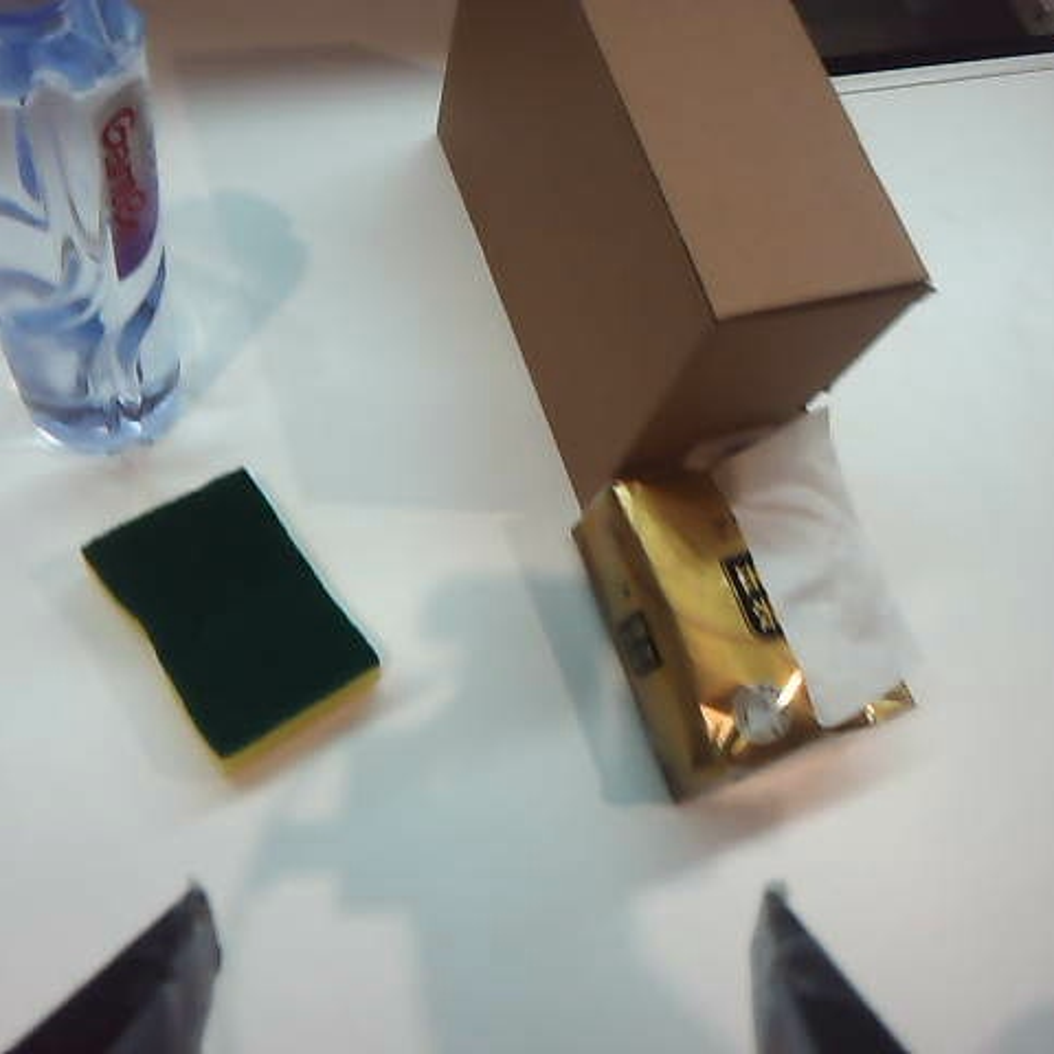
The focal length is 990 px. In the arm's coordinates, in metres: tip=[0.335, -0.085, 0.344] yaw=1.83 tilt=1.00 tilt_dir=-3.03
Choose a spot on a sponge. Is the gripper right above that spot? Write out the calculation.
Sponge: pixel (249, 635)
Spot straight below the gripper: (350, 1016)
Gap right in the image ≈ -0.056 m
Gap up in the image ≈ 0.130 m
Image right, in the arm's axes = (cos(yaw), sin(yaw)) = (cos(1.83), sin(1.83)) = (-0.256, 0.967)
Image up, in the arm's axes = (-sin(yaw), cos(yaw)) = (-0.967, -0.256)
Move = gap right × image right + gap up × image up = -0.056 × (-0.256, 0.967) + 0.130 × (-0.967, -0.256) = (-0.111, -0.087) m
Goal = tip + move = (0.335, -0.085) + (-0.111, -0.087) = (0.224, -0.172) m
Distance to move = √((-0.111)² + (-0.087)²) = 0.141 m
Lined up (within 0.02 m)? 0.141 ≥ 0.02, so no
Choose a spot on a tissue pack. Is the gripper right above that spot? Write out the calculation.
Tissue pack: pixel (714, 670)
Spot straight below the gripper: (350, 1016)
Gap right in the image ≈ 0.127 m
Gap up in the image ≈ 0.127 m
Image right, in the arm's axes = (cos(yaw), sin(yaw)) = (cos(1.83), sin(1.83)) = (-0.256, 0.967)
Image up, in the arm's axes = (-sin(yaw), cos(yaw)) = (-0.967, -0.256)
Move = gap right × image right + gap up × image up = 0.127 × (-0.256, 0.967) + 0.127 × (-0.967, -0.256) = (-0.155, 0.090) m
Goal = tip + move = (0.335, -0.085) + (-0.155, 0.090) = (0.180, 0.005) m
Distance to move = √((-0.155)² + 0.090²) = 0.179 m
Lined up (within 0.02 m)? 0.179 ≥ 0.02, so no
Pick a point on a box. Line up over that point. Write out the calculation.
Box: pixel (699, 251)
Spot straight below the gripper: (350, 1016)
Gap right in the image ≈ 0.079 m
Gap up in the image ≈ 0.226 m
Image right, in the arm's axes = (cos(yaw), sin(yaw)) = (cos(1.83), sin(1.83)) = (-0.256, 0.967)
Image up, in the arm's axes = (-sin(yaw), cos(yaw)) = (-0.967, -0.256)
Move = gap right × image right + gap up × image up = 0.079 × (-0.256, 0.967) + 0.226 × (-0.967, -0.256) = (-0.239, 0.019) m
Goal = tip + move = (0.335, -0.085) + (-0.239, 0.019) = (0.096, -0.066) m
Distance to move = √((-0.239)² + 0.019²) = 0.240 m
Lined up before the move (within 0.02 m)? 0.240 ≥ 0.02, so no
